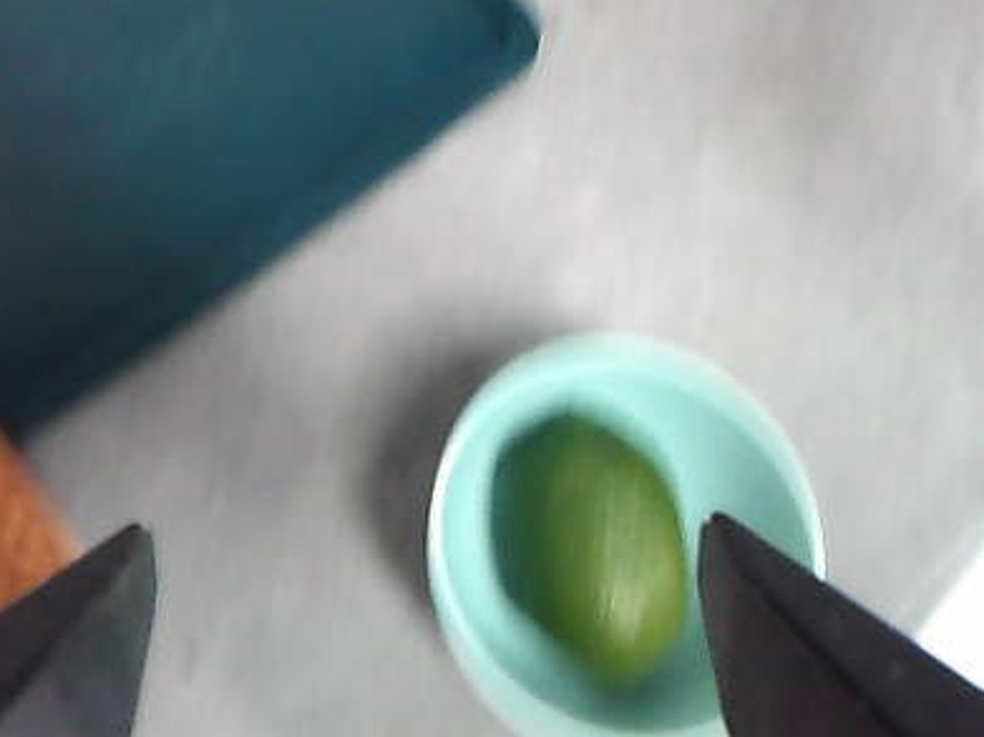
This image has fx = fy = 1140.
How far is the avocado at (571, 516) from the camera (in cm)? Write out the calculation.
Real span ≈ 7.8 cm
Opposite edges: (506, 446), (678, 633)
Apparent span = √((678 − 506)² + (633 − 446)²) = 254 px
Depth = focal length × real span / apparent span = 1140 × 7.8 / 254 = 35.0 cm
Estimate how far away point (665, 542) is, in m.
0.351
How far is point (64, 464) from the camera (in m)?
0.360
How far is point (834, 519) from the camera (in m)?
0.413
